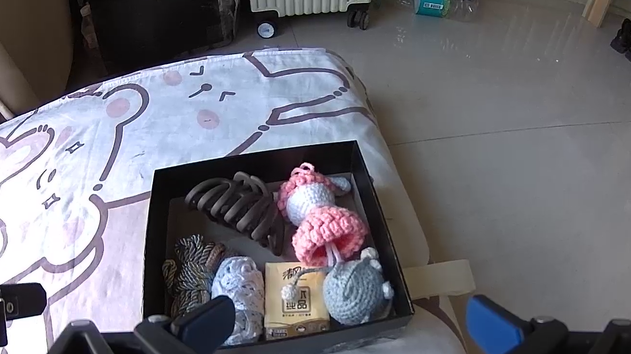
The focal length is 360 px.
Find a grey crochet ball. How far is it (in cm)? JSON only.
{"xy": [356, 290], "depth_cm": 26.0}
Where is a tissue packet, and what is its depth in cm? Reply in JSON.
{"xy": [297, 305], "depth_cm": 28.1}
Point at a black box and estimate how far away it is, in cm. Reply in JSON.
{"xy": [277, 165], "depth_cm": 33.9}
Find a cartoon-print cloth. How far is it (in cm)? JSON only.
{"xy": [81, 174], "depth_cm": 38.0}
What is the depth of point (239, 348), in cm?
22.3
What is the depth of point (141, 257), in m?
0.322
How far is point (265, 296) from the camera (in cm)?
28.6
